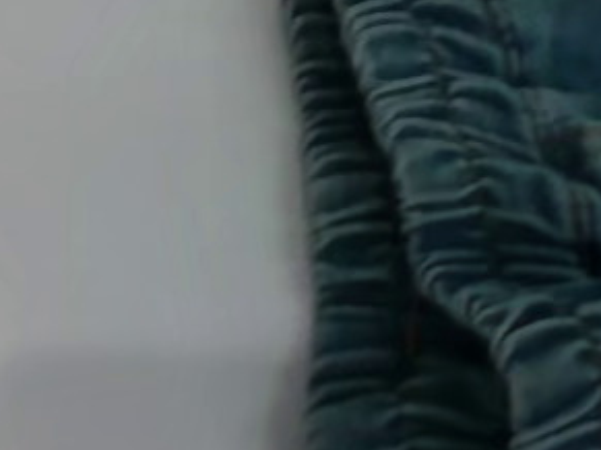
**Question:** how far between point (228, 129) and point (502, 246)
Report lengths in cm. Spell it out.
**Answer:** seven centimetres

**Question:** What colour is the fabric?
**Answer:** The fabric is dark blue.

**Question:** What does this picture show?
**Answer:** It is a blurry close-up of a denim-like garment with gathered, elastic-looking edges, lying beside a plain pale surface.

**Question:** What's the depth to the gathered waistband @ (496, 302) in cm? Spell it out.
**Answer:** twenty-six centimetres

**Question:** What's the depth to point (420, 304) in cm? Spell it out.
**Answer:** twenty-seven centimetres

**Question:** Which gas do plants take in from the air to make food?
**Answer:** Carbon dioxide

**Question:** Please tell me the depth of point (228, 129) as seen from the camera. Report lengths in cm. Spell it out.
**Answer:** twenty-nine centimetres

